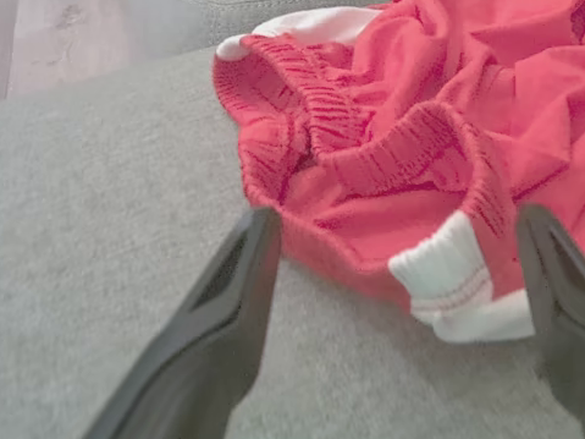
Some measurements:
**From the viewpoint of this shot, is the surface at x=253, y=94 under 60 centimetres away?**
yes

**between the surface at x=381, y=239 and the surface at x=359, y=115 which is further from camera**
the surface at x=359, y=115

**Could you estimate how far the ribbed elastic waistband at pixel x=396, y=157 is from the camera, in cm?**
17.6 centimetres

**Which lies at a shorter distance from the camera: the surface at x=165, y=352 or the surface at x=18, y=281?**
the surface at x=165, y=352

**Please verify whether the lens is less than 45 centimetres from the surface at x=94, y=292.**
yes

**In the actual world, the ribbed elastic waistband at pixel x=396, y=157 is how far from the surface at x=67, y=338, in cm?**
10.5 centimetres

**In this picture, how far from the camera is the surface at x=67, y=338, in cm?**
17.9 centimetres

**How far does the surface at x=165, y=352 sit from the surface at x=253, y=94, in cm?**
17.6 centimetres

